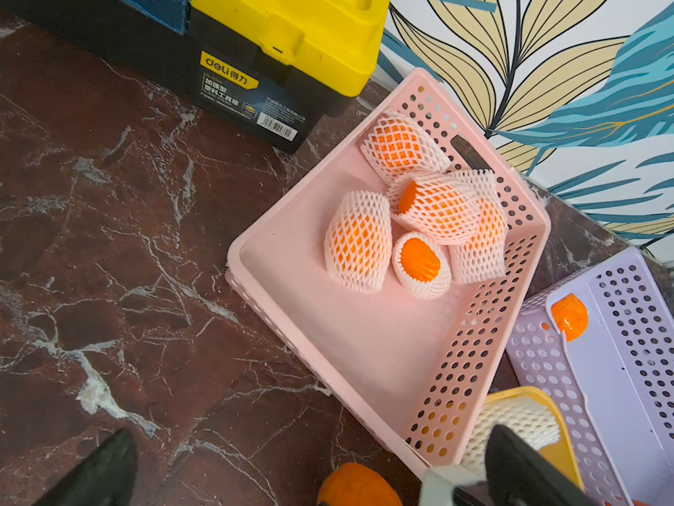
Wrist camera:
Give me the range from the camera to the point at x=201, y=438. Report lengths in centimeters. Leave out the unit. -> 29.5
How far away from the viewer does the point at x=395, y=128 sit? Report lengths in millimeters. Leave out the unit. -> 416
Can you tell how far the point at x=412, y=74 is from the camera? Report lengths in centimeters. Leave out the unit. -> 42.5
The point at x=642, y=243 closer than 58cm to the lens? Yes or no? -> No.
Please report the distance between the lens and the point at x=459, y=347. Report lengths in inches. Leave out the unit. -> 16.1
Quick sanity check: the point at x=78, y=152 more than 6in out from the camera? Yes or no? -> Yes.
